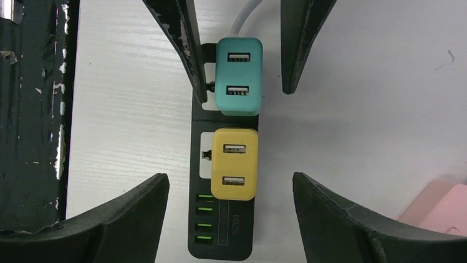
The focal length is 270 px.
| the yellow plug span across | 2.5 cm. |
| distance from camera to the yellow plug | 14.9 cm. |
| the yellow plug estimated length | 4.0 cm. |
